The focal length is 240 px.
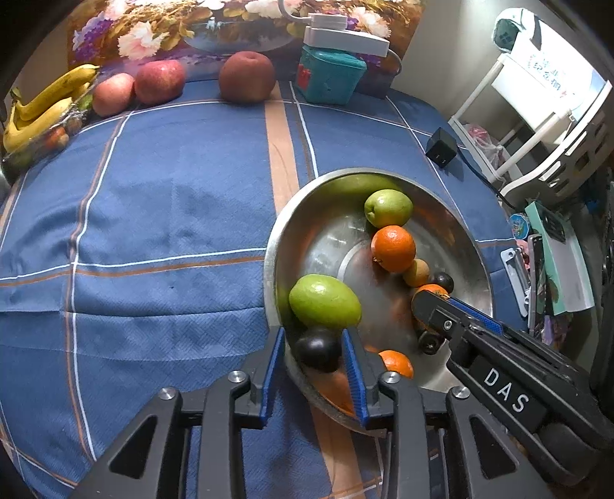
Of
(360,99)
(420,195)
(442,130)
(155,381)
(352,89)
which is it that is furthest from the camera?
(360,99)

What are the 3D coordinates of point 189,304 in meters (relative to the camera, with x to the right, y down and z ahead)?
(-0.089, 0.025, 0.154)

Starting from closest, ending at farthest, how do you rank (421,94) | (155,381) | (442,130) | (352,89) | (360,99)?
(155,381), (352,89), (442,130), (360,99), (421,94)

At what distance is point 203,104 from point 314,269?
0.858 ft

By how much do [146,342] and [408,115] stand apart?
51.3cm

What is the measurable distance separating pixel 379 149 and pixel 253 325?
26.2cm

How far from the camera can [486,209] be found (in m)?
0.315

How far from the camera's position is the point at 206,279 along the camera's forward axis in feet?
0.538

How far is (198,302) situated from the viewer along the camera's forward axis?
0.157 metres

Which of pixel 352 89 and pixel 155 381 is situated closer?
pixel 155 381

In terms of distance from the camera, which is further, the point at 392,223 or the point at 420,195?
the point at 420,195

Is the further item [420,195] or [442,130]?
[442,130]

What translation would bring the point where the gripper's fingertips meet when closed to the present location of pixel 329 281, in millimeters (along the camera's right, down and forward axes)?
(13, -27, 26)

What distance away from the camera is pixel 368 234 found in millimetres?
218

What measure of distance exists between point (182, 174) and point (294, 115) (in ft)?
0.531

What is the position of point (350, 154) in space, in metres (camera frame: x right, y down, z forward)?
(0.047, -0.134, 0.248)

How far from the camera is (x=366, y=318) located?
0.619 ft

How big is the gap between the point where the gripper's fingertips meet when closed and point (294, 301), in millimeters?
28

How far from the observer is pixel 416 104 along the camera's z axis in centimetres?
39.8

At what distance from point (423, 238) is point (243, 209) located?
0.187 meters

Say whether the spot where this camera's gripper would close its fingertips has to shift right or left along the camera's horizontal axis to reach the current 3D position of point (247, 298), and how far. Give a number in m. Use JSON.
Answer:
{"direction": "left", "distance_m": 0.046}

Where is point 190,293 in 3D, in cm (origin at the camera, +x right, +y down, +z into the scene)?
(-8.9, 1.7, 15.7)

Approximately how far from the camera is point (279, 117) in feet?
0.801

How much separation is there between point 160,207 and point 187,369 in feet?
0.448

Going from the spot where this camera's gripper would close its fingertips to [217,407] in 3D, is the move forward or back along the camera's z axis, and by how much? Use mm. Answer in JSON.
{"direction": "back", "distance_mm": 72}

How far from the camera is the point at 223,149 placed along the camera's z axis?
0.204 m

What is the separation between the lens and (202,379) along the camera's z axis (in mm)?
139
